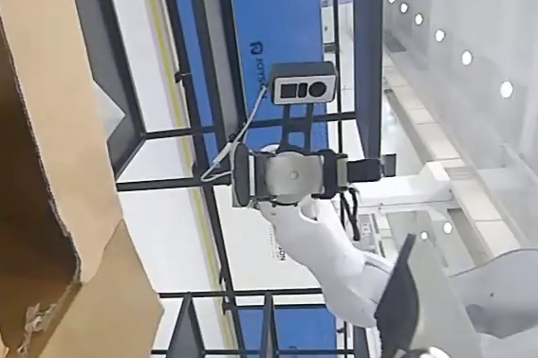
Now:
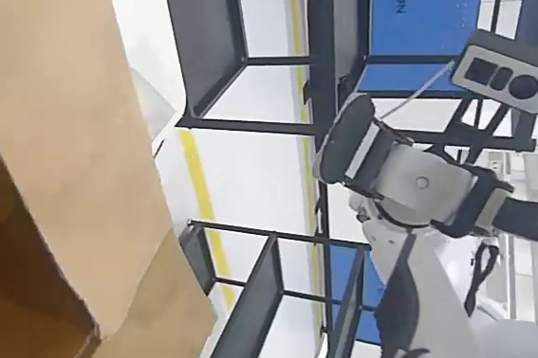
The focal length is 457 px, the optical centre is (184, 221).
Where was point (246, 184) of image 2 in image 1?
[153, 259]
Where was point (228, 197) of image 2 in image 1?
hidden
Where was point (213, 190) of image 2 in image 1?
hidden
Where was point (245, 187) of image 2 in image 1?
[152, 263]
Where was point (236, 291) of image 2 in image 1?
out of view
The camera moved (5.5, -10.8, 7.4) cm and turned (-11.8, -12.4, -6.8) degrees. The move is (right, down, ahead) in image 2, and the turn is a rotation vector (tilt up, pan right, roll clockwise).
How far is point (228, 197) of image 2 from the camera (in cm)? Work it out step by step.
In image 1: hidden, so can't triangulate
Depth by eye ≈ 243.8 cm
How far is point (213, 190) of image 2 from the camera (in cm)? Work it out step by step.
In image 1: hidden, so can't triangulate
Depth by eye ≈ 229.9 cm
